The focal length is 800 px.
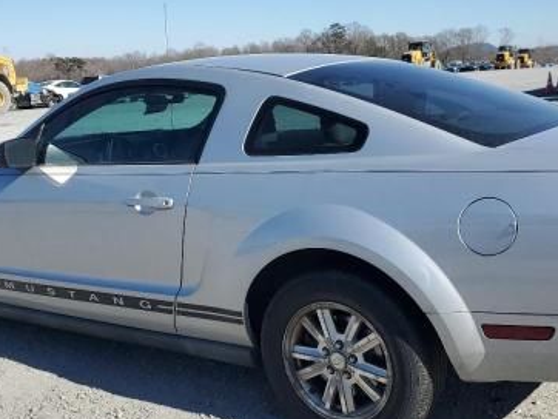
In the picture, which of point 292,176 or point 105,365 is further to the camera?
point 105,365

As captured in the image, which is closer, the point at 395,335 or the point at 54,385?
the point at 395,335

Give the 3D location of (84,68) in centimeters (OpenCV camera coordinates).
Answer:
(-1915, -1383, 7969)

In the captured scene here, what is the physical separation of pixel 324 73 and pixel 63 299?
5.78ft

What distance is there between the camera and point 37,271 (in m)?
4.23

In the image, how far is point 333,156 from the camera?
3.27 m

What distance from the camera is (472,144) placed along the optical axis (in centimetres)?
307

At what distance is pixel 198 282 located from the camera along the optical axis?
358 centimetres

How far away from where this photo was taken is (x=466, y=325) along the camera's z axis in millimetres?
2916

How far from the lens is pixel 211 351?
12.0 ft

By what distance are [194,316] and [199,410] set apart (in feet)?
1.57

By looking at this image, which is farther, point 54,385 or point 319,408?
point 54,385

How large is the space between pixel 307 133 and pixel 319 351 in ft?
3.01

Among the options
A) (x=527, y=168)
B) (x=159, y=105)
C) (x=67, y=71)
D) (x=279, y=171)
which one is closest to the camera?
(x=527, y=168)

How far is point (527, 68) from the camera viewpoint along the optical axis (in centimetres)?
7343

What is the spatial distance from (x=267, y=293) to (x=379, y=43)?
74754 mm

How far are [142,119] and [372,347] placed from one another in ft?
5.79

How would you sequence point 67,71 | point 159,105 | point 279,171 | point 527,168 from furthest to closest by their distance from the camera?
point 67,71, point 159,105, point 279,171, point 527,168

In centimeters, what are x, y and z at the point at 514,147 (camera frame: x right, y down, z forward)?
(89, -23, 303)

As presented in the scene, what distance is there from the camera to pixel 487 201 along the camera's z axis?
9.34 feet

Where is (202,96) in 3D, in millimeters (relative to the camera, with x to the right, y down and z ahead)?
(-358, -531, 3800)

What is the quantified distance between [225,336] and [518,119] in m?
1.61

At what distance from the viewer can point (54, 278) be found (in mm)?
4145
